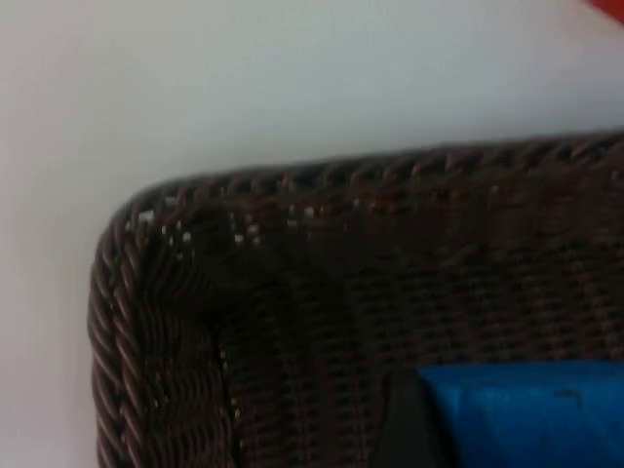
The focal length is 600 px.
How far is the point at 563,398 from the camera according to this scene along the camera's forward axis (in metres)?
0.09

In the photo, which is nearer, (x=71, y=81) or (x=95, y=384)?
(x=95, y=384)

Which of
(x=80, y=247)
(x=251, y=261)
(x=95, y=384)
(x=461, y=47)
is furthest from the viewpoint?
(x=461, y=47)

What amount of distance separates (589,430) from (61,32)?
283mm

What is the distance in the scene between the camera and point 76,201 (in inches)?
10.58

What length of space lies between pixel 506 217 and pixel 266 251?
97mm

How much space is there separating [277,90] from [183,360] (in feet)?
0.45

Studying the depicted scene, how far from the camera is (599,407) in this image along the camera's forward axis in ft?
0.30

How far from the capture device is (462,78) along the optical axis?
29.2 cm

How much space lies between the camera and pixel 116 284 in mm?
196

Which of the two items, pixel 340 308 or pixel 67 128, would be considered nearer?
pixel 340 308

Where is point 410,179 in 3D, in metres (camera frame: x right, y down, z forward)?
(0.033, -0.023, 0.210)

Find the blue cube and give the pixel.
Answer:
(531, 414)

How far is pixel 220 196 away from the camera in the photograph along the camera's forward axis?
0.673 feet

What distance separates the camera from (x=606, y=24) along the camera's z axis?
30.3cm

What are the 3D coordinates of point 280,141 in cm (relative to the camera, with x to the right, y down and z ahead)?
(-1.7, -4.9, 28.0)

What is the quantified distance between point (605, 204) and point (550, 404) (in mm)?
178

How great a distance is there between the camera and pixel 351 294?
256mm
